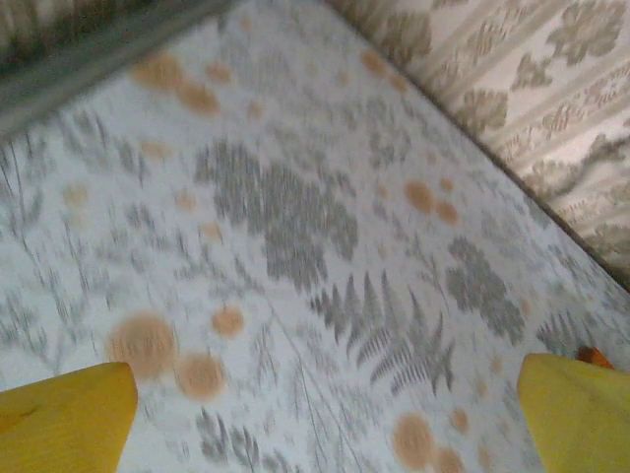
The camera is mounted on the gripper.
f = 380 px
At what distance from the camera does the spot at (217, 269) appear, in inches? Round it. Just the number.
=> 11
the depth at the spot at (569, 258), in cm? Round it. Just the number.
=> 53
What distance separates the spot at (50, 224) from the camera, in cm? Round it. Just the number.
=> 23
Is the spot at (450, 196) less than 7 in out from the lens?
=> no
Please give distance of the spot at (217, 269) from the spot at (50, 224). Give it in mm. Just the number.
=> 106
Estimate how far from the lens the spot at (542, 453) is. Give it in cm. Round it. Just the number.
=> 9
